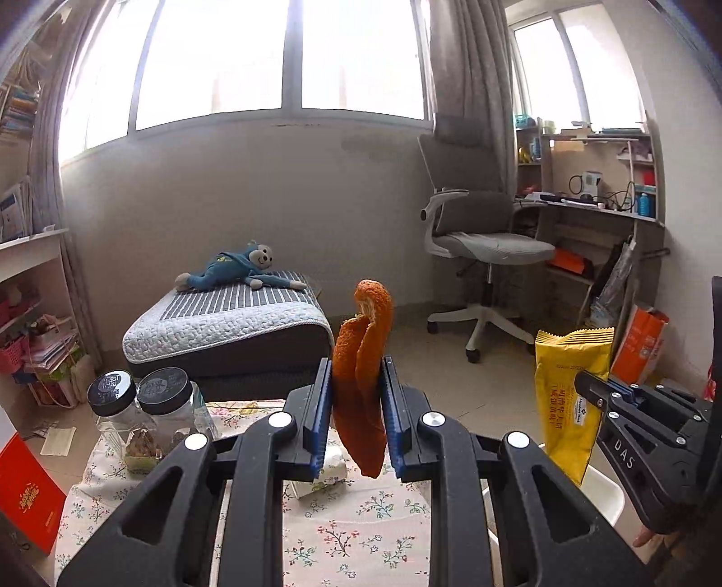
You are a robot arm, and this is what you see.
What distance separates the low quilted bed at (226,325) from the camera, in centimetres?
61.6

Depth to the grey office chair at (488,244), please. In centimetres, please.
93.5

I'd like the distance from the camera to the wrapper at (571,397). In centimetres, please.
16.0

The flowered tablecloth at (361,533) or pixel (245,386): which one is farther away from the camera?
pixel (245,386)

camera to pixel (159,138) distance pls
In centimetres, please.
84.0

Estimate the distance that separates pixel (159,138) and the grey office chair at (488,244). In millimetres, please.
1443

